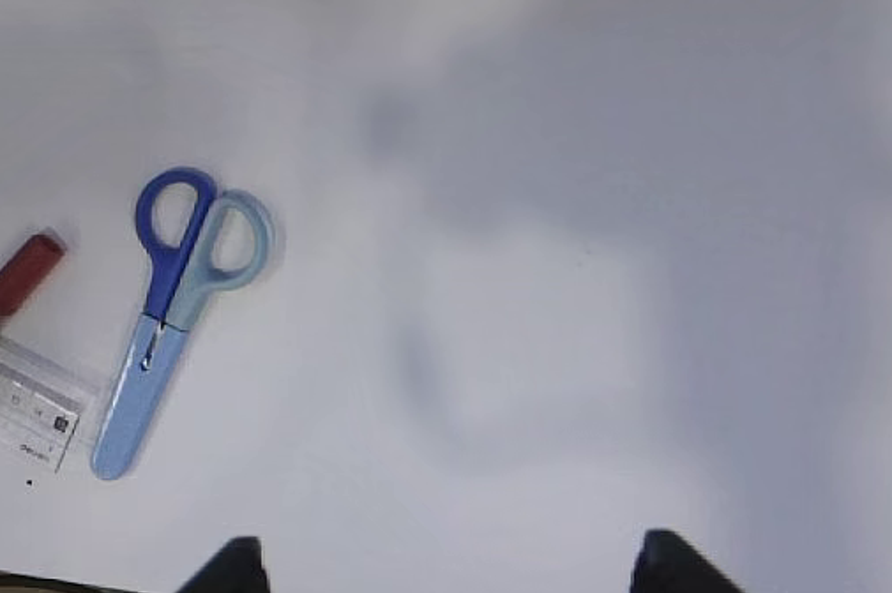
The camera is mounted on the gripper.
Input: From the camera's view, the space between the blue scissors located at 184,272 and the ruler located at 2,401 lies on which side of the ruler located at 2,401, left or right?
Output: Right
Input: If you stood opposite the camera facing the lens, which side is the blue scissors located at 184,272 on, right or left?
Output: Right
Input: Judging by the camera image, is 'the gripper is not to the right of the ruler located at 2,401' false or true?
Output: False
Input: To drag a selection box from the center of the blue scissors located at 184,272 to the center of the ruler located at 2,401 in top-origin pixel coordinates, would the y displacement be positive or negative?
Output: Positive
